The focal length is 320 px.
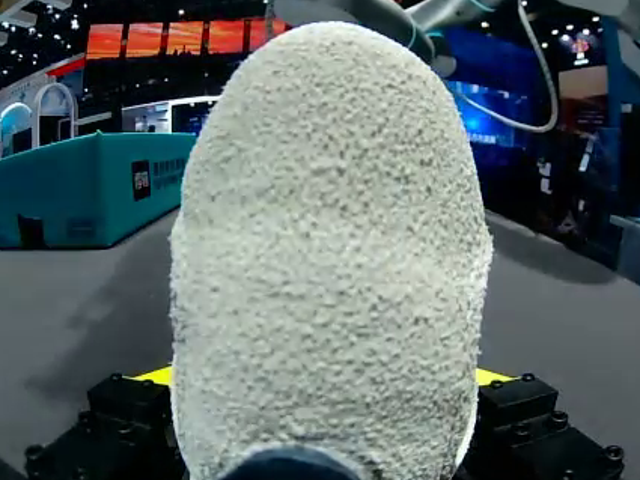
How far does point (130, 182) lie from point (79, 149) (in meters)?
0.098

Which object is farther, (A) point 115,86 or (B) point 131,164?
(A) point 115,86

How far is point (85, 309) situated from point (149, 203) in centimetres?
28.0

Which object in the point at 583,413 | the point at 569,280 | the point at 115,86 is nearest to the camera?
the point at 583,413

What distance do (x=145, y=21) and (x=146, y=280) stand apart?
609.2 cm

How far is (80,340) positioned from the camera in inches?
6.26

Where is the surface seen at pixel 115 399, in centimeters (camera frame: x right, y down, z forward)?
(-5.4, 4.1, 6.3)

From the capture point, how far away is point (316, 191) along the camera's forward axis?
50 millimetres

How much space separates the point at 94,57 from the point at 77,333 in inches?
248.35

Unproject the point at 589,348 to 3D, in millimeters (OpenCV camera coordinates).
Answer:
(176, 70, 144)

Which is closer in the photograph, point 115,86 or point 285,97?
point 285,97

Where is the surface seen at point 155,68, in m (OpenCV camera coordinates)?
(-2.809, -2.916, 4.325)

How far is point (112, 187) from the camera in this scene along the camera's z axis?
33.4 centimetres

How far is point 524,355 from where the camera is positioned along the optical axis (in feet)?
0.495

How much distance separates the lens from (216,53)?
4.512 meters

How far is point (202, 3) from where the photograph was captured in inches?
162.38

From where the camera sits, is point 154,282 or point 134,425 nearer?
point 134,425

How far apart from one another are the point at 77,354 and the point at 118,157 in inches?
11.17

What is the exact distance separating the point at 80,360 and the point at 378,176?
0.644ft

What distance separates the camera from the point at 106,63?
4.019 meters

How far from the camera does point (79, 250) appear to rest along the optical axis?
1.074 feet

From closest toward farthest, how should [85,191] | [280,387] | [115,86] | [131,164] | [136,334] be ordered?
[280,387], [136,334], [85,191], [131,164], [115,86]

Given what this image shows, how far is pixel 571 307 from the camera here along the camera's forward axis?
197mm
